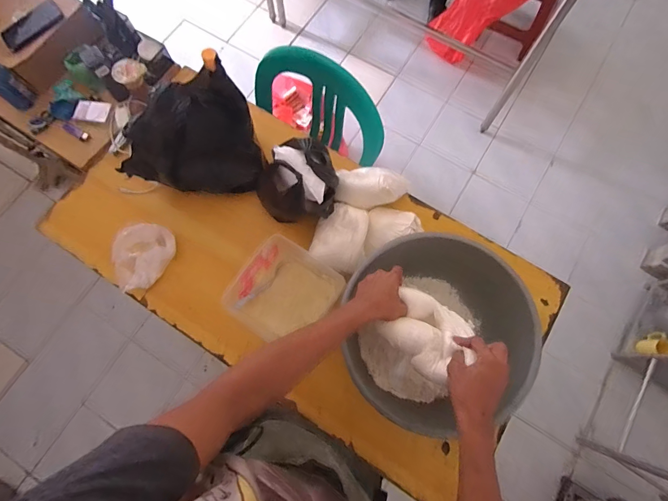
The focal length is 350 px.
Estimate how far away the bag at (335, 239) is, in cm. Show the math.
Edges: (352, 206), (330, 268)
Actual size ≈ 14.9 cm
Apparent size = √((352 - 330)² + (268 - 206)²) = 66 px
Distance from the camera = focal length × actual size / apparent size = 350 × 14.9 / 66 = 79.0 cm
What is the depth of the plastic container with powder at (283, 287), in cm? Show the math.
Edges: (311, 256), (253, 332)
Actual size ≈ 21.7 cm
Apparent size = √((311 - 253)² + (332 - 256)²) = 96 px
Distance from the camera = focal length × actual size / apparent size = 350 × 21.7 / 96 = 79.1 cm
